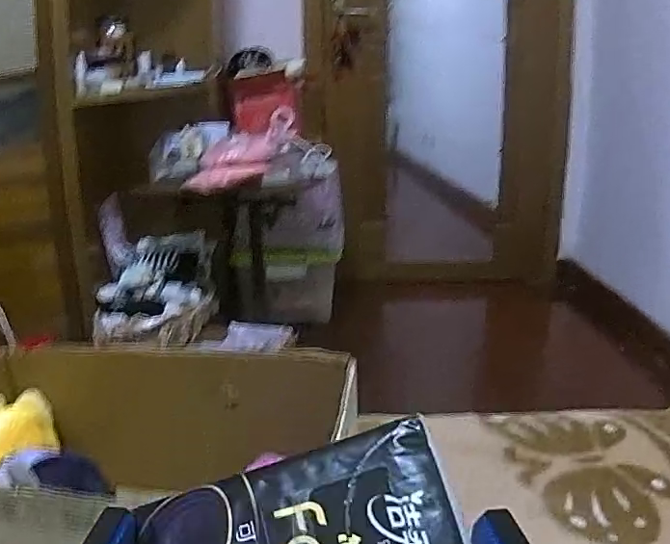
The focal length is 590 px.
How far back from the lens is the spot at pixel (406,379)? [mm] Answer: 1484 millimetres
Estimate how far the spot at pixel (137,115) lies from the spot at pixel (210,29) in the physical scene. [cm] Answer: 29.1 centimetres
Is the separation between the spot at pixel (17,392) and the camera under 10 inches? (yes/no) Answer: No
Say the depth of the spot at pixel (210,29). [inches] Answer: 56.2 inches
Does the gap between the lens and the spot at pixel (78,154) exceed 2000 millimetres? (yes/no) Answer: No
